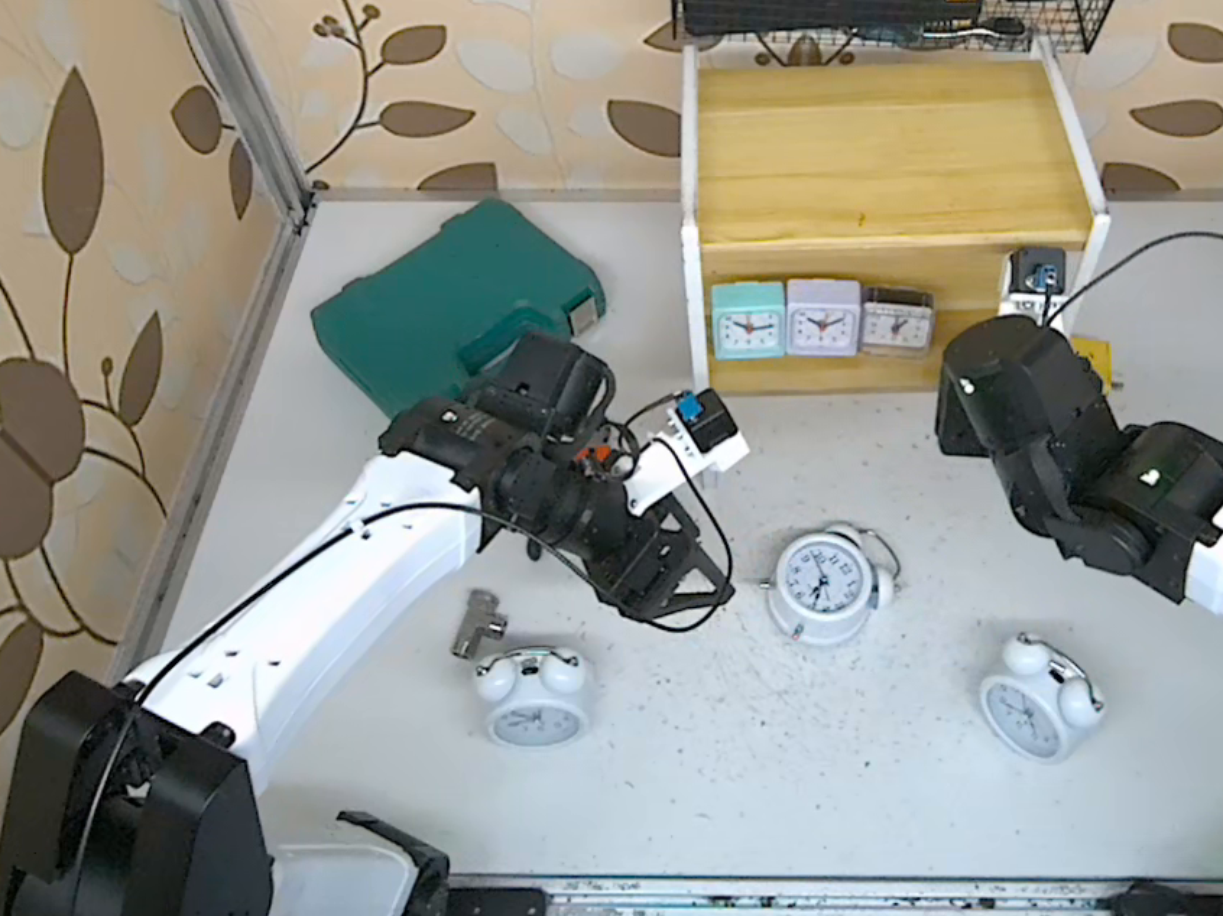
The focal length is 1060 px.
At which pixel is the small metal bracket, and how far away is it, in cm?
(480, 636), 89.5 cm
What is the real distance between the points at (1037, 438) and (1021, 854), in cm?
41.3
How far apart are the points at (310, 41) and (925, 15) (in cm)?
64.6
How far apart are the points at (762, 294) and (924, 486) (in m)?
0.274
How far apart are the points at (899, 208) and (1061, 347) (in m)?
0.213
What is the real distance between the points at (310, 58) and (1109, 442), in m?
0.917
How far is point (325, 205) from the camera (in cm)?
125.6
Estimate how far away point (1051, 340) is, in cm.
58.0
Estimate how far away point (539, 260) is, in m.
1.135
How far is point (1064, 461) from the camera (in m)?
0.577
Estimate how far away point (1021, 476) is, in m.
0.605
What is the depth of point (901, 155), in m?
0.800
